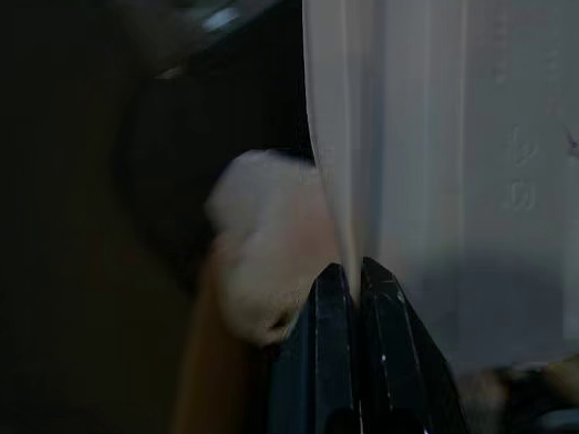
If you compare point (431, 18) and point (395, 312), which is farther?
point (431, 18)

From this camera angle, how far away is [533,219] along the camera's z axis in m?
0.141

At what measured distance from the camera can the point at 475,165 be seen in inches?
5.27

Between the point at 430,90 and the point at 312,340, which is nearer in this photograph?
the point at 312,340

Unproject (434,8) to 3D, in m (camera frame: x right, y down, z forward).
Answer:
(0.040, -0.057, 0.121)

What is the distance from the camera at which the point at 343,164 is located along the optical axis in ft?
0.352

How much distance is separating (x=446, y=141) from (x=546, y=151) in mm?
39

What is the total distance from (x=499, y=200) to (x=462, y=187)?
15 mm

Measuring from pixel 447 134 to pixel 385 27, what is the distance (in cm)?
3.6

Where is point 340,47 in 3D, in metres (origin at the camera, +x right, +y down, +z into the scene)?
(0.012, -0.041, 0.107)

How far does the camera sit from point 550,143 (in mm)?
143

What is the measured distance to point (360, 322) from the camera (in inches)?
3.50

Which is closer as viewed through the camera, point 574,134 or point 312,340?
point 312,340

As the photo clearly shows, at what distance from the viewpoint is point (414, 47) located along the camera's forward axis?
0.121 m

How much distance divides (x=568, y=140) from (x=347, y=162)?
88mm

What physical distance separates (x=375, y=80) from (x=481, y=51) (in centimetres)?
3.8

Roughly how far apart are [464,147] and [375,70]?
0.038 metres

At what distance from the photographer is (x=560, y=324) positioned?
14.7 cm

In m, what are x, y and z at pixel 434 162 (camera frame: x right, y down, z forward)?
(0.042, -0.016, 0.128)

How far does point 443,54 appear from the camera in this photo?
12.4 centimetres

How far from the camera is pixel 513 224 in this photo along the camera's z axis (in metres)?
0.139
